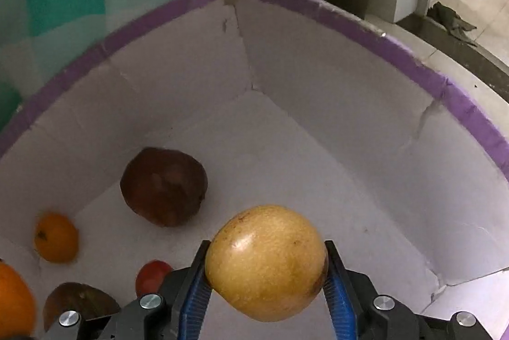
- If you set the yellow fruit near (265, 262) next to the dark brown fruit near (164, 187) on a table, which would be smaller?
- the yellow fruit
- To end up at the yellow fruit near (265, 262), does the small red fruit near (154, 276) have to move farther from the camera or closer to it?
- closer
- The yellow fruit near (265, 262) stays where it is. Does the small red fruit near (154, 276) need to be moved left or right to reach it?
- right
